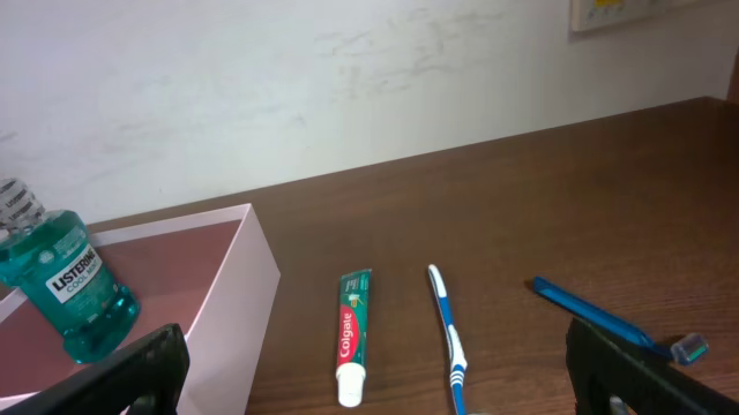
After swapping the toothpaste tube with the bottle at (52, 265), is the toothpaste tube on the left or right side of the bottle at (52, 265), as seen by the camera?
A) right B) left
B
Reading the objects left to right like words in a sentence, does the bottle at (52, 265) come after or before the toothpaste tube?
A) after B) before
B
